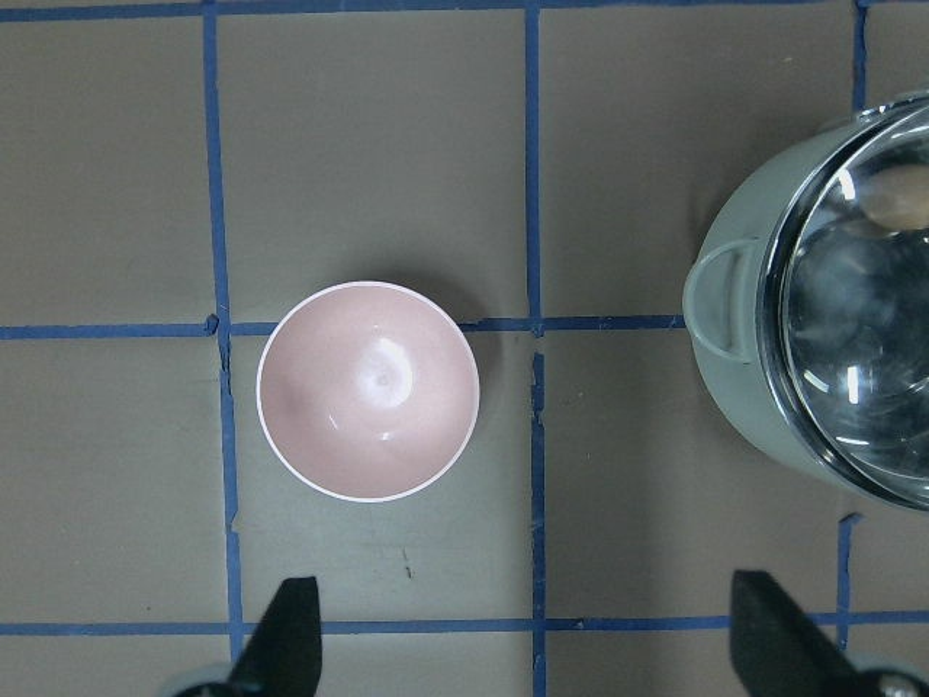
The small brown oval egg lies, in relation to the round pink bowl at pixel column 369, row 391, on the right side of it in the image.
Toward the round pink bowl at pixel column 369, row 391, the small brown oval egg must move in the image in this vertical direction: down.
